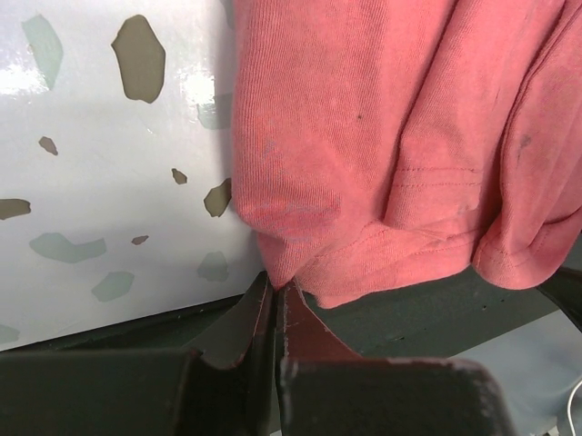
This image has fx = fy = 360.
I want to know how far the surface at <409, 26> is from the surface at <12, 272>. 14.4 centimeters
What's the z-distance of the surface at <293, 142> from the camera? 11.5 centimeters
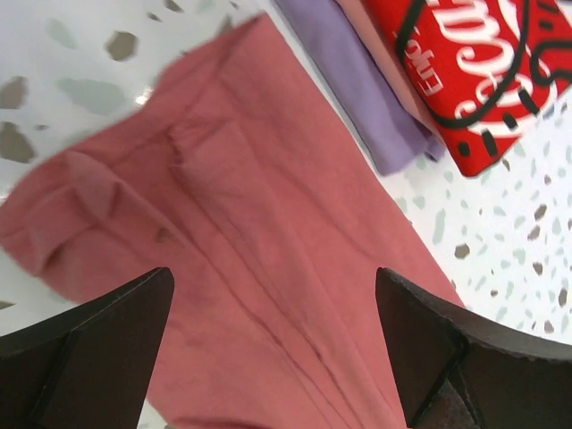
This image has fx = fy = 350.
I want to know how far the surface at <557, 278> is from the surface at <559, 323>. 5.6 centimeters
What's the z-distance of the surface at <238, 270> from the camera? 24.3 centimeters
